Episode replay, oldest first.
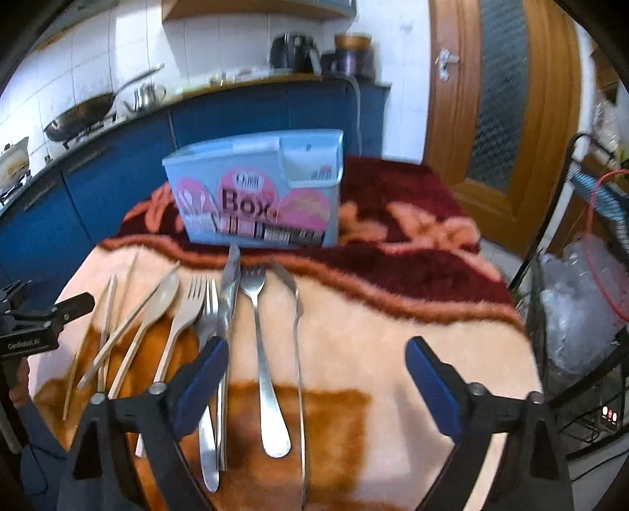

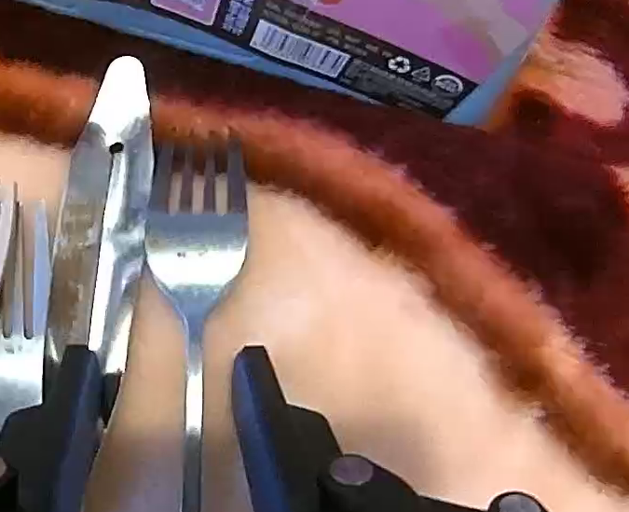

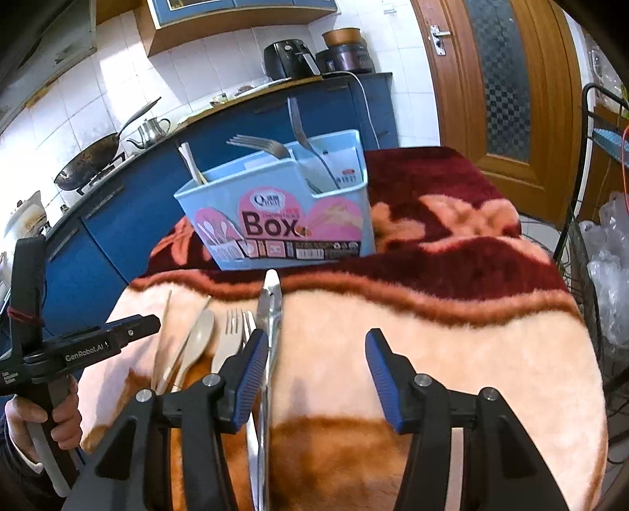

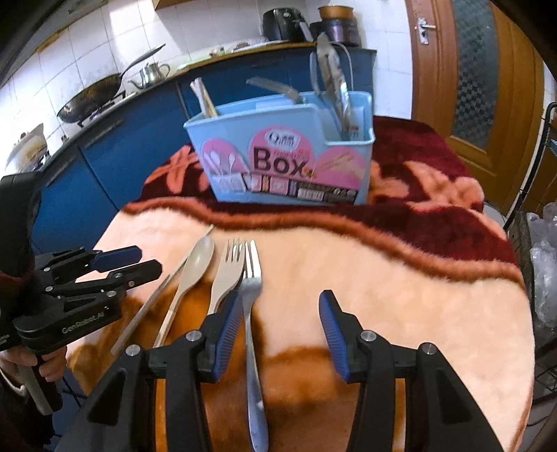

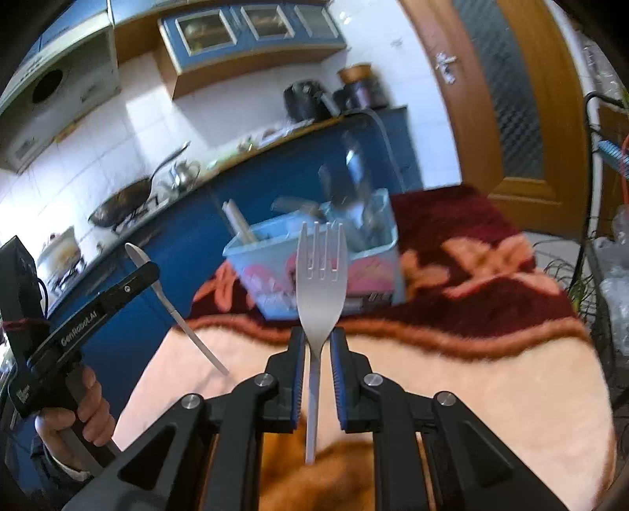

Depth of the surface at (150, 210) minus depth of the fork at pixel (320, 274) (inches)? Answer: approximately 26.3 inches
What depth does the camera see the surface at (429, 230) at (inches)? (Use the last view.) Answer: approximately 13.1 inches
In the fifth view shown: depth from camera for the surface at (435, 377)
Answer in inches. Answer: approximately 6.4 inches
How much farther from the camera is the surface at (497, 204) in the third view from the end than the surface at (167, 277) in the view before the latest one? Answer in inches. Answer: 1.3 inches
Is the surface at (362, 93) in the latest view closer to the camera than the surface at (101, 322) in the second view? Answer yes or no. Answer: no
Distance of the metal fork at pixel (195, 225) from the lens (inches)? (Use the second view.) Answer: approximately 5.1 inches
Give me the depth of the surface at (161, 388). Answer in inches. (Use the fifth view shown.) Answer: approximately 10.4 inches
